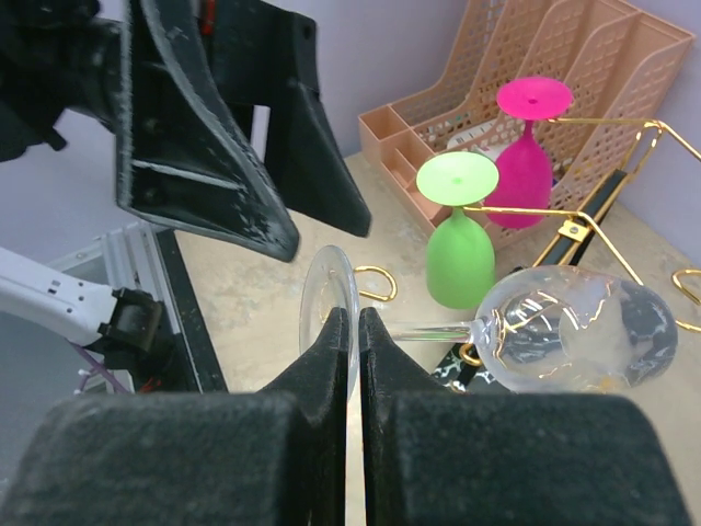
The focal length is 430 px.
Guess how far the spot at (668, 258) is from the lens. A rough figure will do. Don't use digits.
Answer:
sixty-six centimetres
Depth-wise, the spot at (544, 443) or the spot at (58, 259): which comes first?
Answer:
the spot at (544, 443)
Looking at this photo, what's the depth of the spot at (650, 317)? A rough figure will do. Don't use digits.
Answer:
nineteen centimetres
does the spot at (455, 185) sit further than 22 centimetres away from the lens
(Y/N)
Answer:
Y
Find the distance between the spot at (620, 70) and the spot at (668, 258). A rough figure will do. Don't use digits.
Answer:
twenty-nine centimetres
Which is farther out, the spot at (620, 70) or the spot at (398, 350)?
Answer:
the spot at (620, 70)
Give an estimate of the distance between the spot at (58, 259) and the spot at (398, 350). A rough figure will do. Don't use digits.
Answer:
eighty-six centimetres
